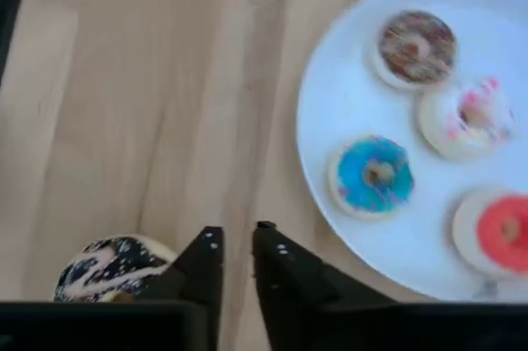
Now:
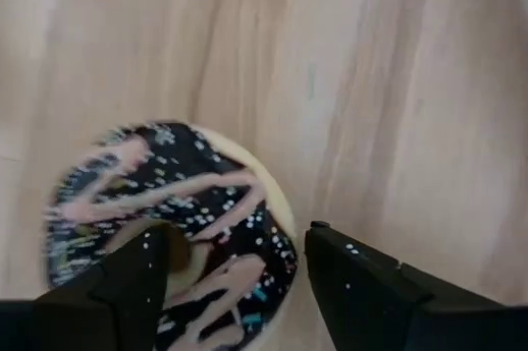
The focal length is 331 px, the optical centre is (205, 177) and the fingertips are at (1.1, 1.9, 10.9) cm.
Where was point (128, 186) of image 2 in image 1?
[103, 275]
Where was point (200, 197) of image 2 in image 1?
[143, 280]
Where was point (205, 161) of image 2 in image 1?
[145, 260]
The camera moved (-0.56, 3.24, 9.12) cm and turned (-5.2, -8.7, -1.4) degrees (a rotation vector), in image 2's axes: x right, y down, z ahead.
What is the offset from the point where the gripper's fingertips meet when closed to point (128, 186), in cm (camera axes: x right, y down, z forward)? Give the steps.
Same point in image 1: (103, 275)
Lens distortion: small
Without the rotation = (103, 275) rotated by (5.2, 8.7, 1.4) degrees = (156, 239)
Disparity in y = 239 - 186 = 53 px
Pixels from centre = 239 - 177 = 62 px
Depth = (focal length * move down - pixels from centre * move ahead) / disparity = (331 * 3.24 - 62 * 9.12) / 53 = (1072.44 - 565.44) / 53 = 507 / 53 = 9.6 cm
Right of the camera = (x - centre x) * depth / focal length = (128 - 205) * 9.6 / 331 = -2.2 cm
Down from the camera = (y - centre y) * depth / focal length = (186 - 177) * 9.6 / 331 = 0.3 cm
Offset = (right, down, depth) - fingertips = (-2.2, 0.3, 9.6) - (1.1, 1.9, 10.9) = (-3.3, -1.6, -1.3) cm
Between the fingers? no
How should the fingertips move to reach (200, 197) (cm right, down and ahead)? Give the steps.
Same point in image 1: (143, 280)
Lens distortion: small
Without the rotation = (143, 280) rotated by (5.2, 8.7, 1.4) degrees = (193, 246)
Disparity in y = 246 - 197 = 49 px
Pixels from centre = 246 - 177 = 69 px
Depth = (focal length * move down - pixels from centre * move ahead) / disparity = (331 * 3.24 - 69 * 9.12) / 49 = (1072.44 - 629.28) / 49 = 443.16 / 49 = 9.0 cm
Right of the camera = (x - centre x) * depth / focal length = (200 - 205) * 9.0 / 331 = -0.1 cm
Down from the camera = (y - centre y) * depth / focal length = (197 - 177) * 9.0 / 331 = 0.5 cm
Offset = (right, down, depth) - fingertips = (-0.1, 0.5, 9.0) - (1.1, 1.9, 10.9) = (-1.2, -1.4, -1.9) cm
Between the fingers? no
